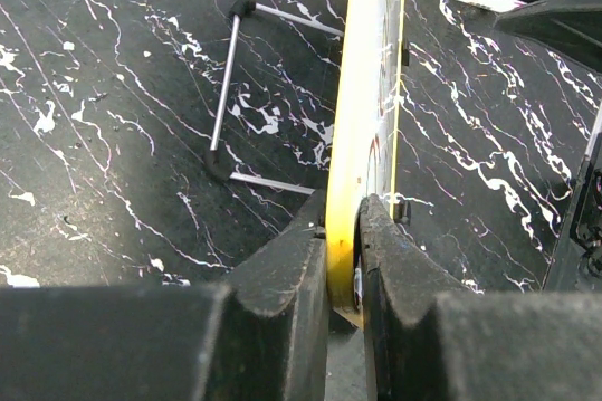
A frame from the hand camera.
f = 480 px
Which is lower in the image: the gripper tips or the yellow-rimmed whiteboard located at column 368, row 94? the gripper tips
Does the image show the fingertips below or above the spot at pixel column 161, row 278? above
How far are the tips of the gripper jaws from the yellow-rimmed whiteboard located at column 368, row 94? 0.041 meters
